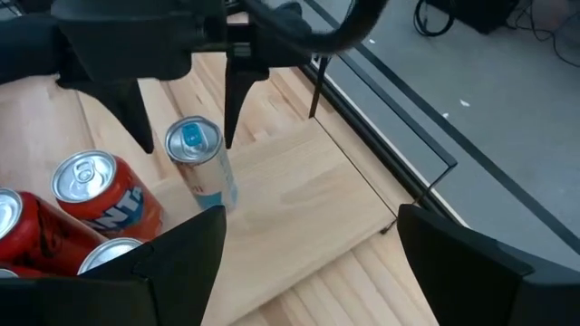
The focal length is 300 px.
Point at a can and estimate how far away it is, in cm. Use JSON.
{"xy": [103, 195], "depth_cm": 25.4}
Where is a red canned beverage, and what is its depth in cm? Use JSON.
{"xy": [47, 241], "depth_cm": 25.9}
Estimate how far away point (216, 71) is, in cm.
57.2
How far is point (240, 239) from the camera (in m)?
0.36
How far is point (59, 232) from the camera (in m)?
0.27
